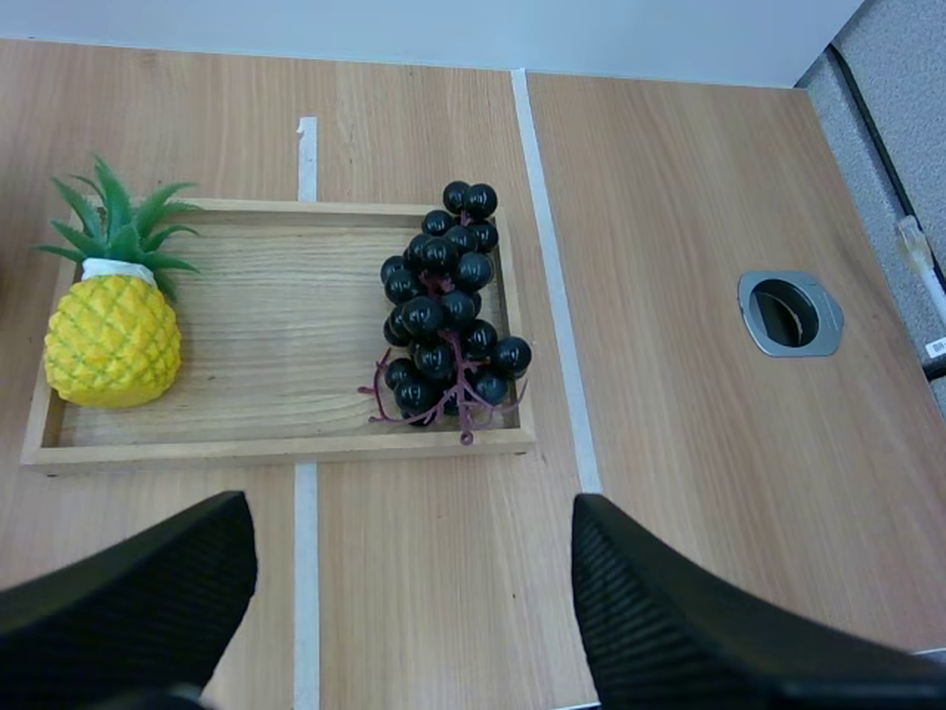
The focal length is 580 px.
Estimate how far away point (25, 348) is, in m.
0.322
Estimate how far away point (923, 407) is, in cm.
40.8
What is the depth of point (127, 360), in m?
0.269
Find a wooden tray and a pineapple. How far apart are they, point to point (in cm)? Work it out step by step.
Wooden tray: at (284, 309), depth ~ 34.7 cm
Pineapple: at (113, 336), depth ~ 26.7 cm
Difference in the image plane ~ 5.7 cm
Depth difference = 34.7 - 26.7 = 8.0 cm
Distance = sqrt(difference in the image plane**2 + depth difference**2) = sqrt(5.7**2 + 8.0**2) = 9.8 cm
